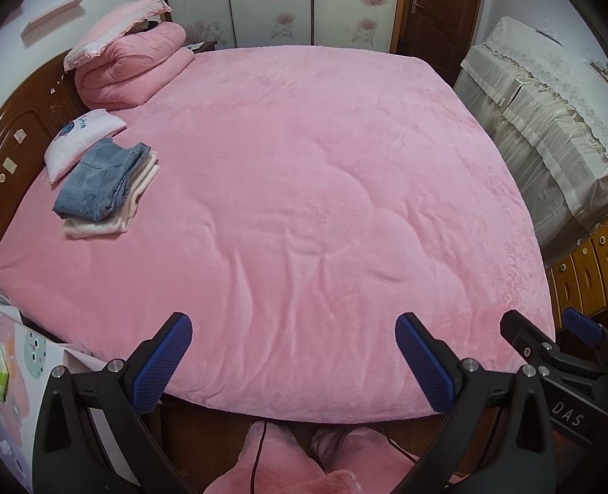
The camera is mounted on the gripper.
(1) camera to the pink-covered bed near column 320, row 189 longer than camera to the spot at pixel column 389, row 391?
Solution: Yes
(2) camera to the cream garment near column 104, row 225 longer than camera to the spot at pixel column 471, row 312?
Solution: Yes
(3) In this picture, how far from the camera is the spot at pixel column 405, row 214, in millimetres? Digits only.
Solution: 551
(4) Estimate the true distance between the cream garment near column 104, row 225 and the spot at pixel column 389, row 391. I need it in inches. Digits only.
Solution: 31.4
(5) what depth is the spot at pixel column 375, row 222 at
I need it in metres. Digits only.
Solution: 0.535
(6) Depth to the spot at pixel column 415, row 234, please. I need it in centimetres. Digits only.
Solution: 52.1
